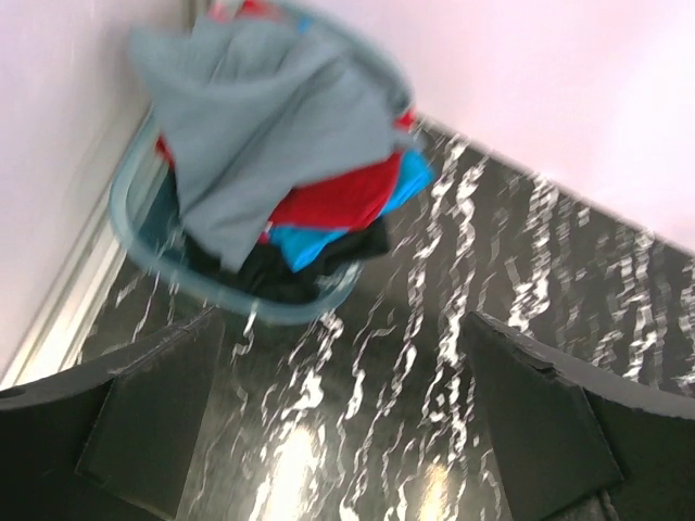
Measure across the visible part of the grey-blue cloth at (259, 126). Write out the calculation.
Physical span ≈ 23.2 cm
Edges: (173, 153), (405, 82)
Span in pixels = √((405 - 173)² + (153 - 82)²) = 243 px
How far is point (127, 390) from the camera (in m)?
0.087
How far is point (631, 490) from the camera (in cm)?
6.5
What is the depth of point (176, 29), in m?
0.481
